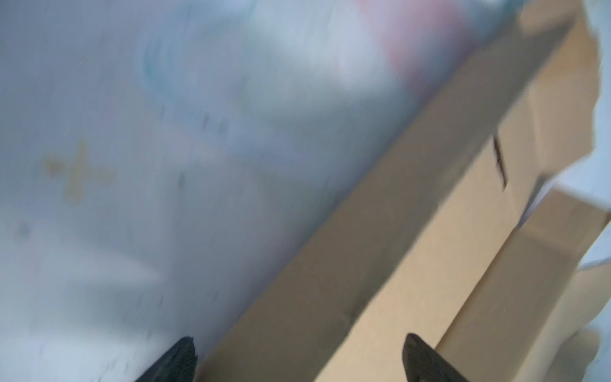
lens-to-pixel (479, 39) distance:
19.8 cm
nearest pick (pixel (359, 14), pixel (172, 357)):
Pixel (172, 357)
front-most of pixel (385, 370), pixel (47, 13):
Pixel (47, 13)
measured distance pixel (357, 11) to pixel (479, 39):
11.6 cm
